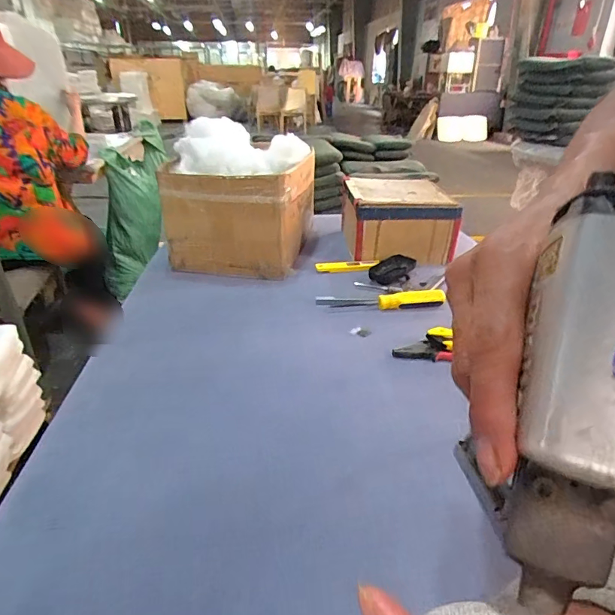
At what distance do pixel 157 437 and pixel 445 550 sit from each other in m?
0.303

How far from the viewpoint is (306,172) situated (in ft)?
2.931

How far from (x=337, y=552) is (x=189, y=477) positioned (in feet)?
0.527

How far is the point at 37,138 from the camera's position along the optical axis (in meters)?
1.585

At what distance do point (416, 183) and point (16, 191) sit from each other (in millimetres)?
1407

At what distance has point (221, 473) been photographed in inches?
17.40

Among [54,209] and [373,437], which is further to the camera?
[54,209]

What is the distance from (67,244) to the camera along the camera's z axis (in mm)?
1743

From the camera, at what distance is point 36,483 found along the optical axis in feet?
1.450

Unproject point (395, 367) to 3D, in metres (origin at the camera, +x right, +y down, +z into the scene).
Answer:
(0.122, 0.083, 0.611)

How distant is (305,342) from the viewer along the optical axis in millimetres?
650

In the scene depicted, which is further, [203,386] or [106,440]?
[203,386]

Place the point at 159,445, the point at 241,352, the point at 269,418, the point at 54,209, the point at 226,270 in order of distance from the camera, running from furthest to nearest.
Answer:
the point at 54,209 > the point at 226,270 > the point at 241,352 > the point at 269,418 > the point at 159,445

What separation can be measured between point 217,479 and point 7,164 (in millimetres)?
1587

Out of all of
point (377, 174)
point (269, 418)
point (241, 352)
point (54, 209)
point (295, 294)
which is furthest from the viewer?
point (377, 174)

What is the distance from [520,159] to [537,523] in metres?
2.584

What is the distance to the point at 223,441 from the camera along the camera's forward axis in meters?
0.478

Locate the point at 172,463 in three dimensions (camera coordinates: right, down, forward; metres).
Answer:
(-0.136, 0.158, 0.447)

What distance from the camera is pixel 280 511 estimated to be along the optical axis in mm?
408

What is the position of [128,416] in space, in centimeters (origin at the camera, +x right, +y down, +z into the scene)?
(-20.7, 12.6, 51.3)

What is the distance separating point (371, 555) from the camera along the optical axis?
36.9cm

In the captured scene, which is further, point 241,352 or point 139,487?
point 241,352

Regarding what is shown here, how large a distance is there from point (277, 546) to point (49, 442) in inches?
11.62
